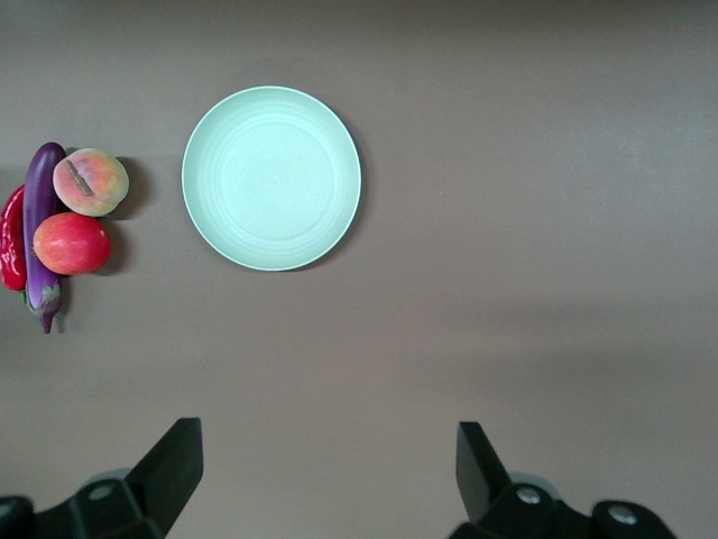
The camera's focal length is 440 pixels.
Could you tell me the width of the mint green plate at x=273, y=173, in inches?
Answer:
Something like 8.9 in.
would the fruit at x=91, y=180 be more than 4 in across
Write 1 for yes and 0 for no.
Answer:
0
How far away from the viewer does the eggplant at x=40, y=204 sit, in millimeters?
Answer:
The depth is 543 mm.
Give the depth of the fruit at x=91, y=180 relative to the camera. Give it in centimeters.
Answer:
Close to 51.2 cm.
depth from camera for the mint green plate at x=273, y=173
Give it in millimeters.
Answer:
561 mm, roughly.
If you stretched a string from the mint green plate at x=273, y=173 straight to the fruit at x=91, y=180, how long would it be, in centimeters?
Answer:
Somewhere around 21.4 cm.
